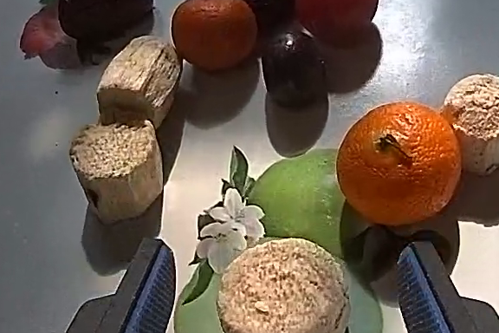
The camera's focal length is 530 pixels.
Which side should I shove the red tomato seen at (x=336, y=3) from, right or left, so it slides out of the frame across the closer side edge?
left
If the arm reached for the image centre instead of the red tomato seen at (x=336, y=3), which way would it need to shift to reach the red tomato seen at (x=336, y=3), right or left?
right
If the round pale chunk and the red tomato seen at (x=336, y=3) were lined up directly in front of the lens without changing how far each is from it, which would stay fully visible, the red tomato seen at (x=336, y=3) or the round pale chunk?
the round pale chunk
